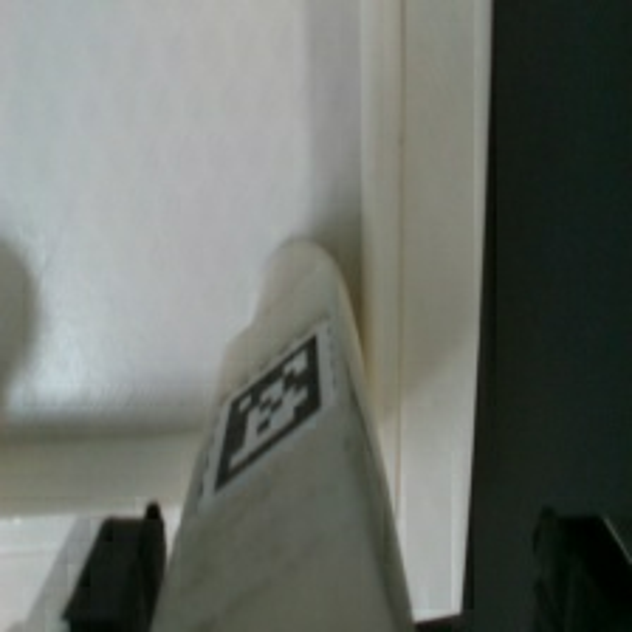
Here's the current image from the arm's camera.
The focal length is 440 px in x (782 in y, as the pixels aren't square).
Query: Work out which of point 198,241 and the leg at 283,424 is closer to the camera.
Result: Pretty sure it's the leg at 283,424.
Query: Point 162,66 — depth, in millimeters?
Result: Around 128 millimeters.
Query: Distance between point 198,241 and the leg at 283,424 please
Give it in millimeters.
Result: Roughly 71 millimeters.
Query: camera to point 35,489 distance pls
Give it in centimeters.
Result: 13.3 centimeters from the camera.
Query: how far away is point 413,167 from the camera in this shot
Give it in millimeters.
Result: It's 109 millimeters away.
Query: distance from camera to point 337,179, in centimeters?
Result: 13.6 centimeters or so.
